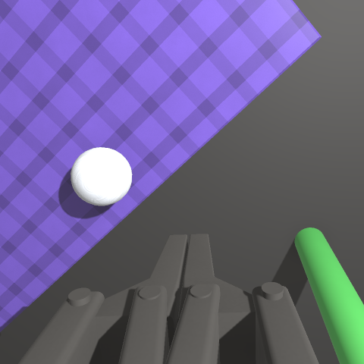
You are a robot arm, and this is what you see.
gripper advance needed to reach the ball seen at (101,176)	20.0 centimetres
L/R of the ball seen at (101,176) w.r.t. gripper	left
